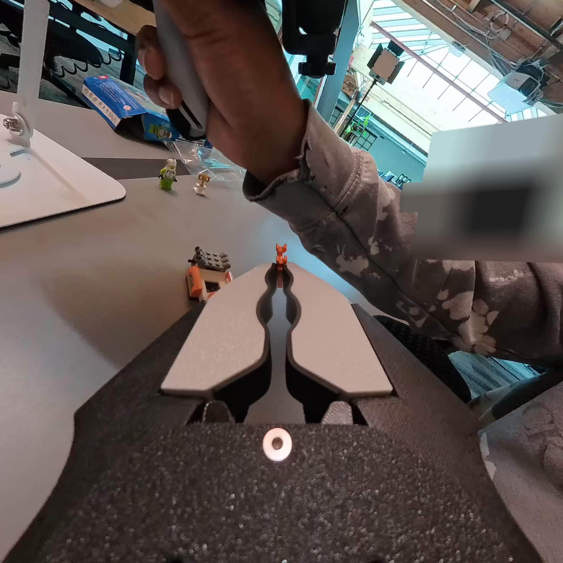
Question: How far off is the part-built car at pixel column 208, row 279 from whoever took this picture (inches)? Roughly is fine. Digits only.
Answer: 10

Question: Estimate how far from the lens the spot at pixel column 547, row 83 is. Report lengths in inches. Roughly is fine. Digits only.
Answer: 125

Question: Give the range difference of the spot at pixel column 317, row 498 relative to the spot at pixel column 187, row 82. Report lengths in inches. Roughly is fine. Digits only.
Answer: -4

